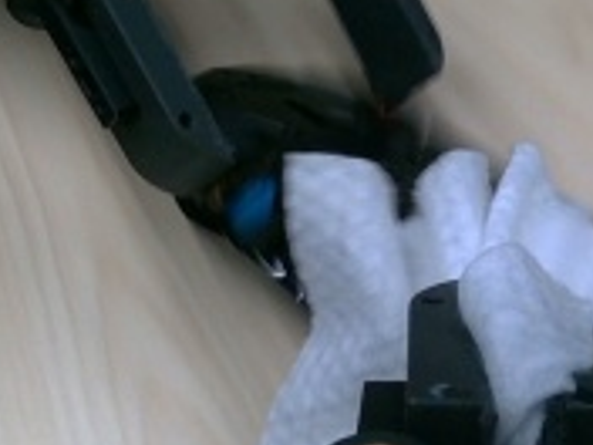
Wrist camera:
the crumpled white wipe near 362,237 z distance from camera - 12.4 cm
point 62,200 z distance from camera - 22.0 cm
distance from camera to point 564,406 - 7.0 cm
